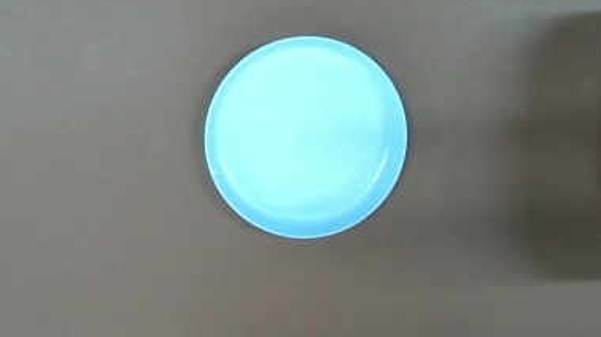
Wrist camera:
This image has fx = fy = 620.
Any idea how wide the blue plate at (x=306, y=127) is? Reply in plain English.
Measured across, the blue plate at (x=306, y=127) comes to 18.6 centimeters.

